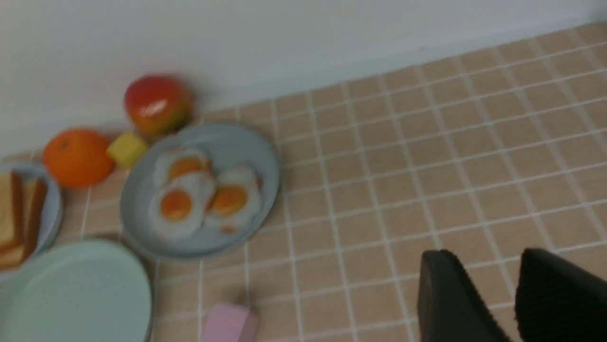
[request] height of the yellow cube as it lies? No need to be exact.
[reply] In this pose, the height of the yellow cube is 0.03 m.
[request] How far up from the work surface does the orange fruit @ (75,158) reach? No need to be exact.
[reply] In this pose, the height of the orange fruit @ (75,158) is 0.06 m.
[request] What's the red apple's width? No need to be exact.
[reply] The width across the red apple works out to 0.08 m.
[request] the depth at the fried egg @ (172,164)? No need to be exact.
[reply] The distance between the camera and the fried egg @ (172,164) comes out to 0.52 m.
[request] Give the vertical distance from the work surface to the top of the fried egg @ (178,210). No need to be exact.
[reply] Measured up from the work surface, the highest point of the fried egg @ (178,210) is at 0.02 m.
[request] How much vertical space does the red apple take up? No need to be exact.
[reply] The red apple stands 0.07 m high.
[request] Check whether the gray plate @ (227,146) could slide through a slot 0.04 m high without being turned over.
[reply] Yep
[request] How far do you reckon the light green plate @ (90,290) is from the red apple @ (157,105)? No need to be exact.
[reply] The distance separating the light green plate @ (90,290) and the red apple @ (157,105) is roughly 0.22 m.
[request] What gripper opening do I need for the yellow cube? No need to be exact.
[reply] For the yellow cube, the width is 0.04 m.
